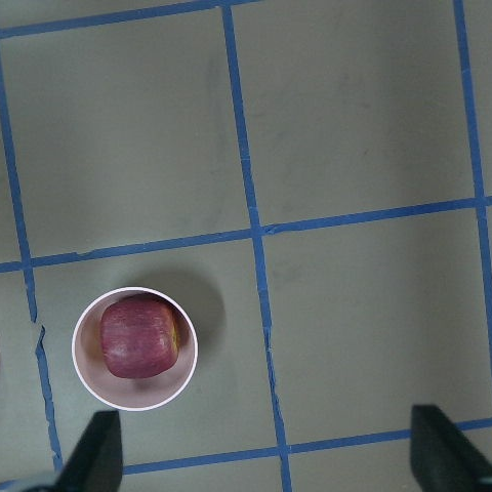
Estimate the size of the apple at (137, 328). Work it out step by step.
True size ≈ 8.1 cm
Opposite edges: (131, 296), (147, 376)
Size in the image = √((147 − 131)² + (376 − 296)²) = 82 px
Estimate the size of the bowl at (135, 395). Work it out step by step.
True size ≈ 12.6 cm
Opposite edges: (72, 349), (197, 349)
Size in the image = 197 − 72 = 125 px
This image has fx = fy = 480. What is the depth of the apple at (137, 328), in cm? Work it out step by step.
Depth = focal length × true size / size in the image = 480 × 8.1 / 82 = 47.4 cm
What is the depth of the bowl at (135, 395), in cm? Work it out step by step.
Depth = focal length × true size / size in the image = 480 × 12.6 / 125 = 48.4 cm
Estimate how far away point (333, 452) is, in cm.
52.5
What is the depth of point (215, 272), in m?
0.508
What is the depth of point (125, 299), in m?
0.487
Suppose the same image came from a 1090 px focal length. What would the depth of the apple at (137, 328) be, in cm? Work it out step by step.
Depth = focal length × true size / size in the image = 1090 × 8.1 / 82 = 107.7 cm
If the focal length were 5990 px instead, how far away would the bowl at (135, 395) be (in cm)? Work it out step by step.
Depth = focal length × true size / size in the image = 5990 × 12.6 / 125 = 603.8 cm
